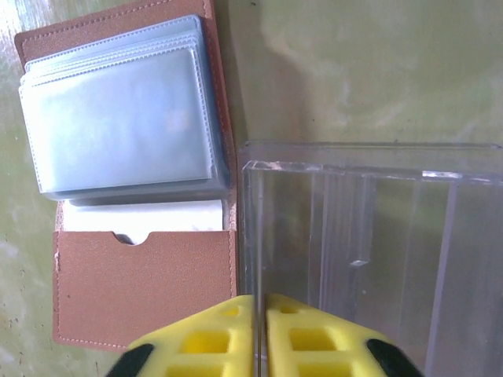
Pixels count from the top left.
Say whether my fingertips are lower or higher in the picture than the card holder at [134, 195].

Lower.

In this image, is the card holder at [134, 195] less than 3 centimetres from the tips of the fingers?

No.

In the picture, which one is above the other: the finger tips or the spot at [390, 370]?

The finger tips.

